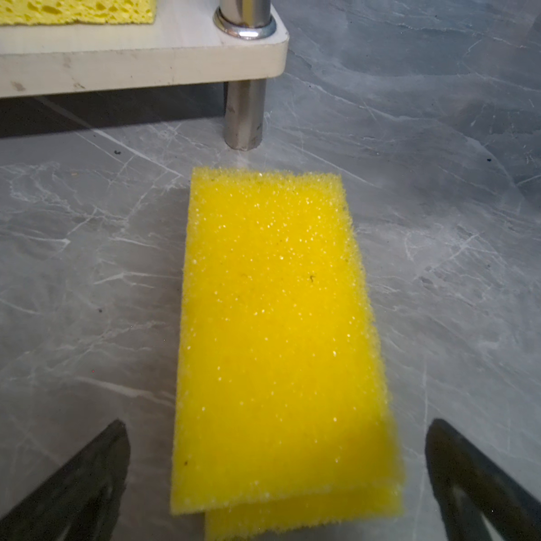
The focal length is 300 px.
1. Checking: how far is the stacked sponges at <274, 304> from my camera right now?
107 millimeters.
2. Move the jaws to point at the stacked sponges at <274, 304>: how far each way?
Left by 1 millimeter / up by 28 millimeters.
